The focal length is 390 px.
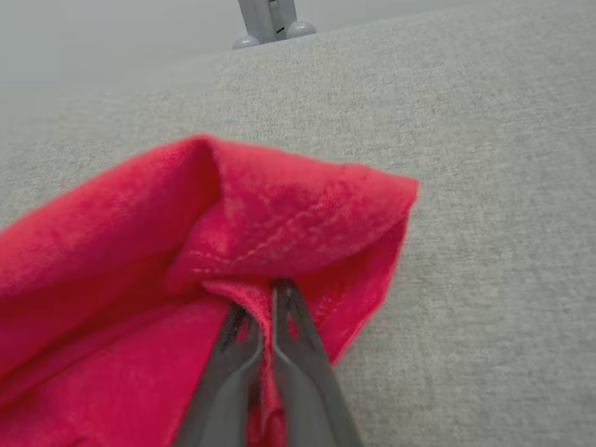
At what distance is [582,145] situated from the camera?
0.487 feet

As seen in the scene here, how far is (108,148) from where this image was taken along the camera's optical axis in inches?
7.84

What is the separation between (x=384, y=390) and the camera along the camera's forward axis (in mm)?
103

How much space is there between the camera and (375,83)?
19.6 centimetres

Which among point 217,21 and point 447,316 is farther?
point 217,21

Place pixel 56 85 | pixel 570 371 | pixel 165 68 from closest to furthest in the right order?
pixel 570 371
pixel 165 68
pixel 56 85

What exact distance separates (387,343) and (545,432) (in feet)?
0.134

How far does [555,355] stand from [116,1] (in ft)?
1.901

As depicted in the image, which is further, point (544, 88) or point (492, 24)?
point (492, 24)

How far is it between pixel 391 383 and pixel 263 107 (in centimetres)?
14.4

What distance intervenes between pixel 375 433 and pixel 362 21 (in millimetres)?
525

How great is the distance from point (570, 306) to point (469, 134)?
0.077 meters

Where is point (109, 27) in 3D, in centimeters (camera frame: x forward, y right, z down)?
(51.5, -25.0, -25.9)

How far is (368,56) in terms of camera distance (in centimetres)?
21.6

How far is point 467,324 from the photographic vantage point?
4.39 inches

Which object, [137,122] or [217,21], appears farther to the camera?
[217,21]

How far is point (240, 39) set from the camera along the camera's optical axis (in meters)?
0.527

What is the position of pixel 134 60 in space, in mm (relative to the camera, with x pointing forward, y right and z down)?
(550, -231, -230)

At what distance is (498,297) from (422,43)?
152mm

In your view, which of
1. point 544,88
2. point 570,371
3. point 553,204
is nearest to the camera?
point 570,371

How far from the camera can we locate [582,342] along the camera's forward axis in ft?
0.343

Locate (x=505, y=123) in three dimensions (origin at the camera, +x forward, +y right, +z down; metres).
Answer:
(0.162, 0.080, -0.038)

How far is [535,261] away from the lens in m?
0.121
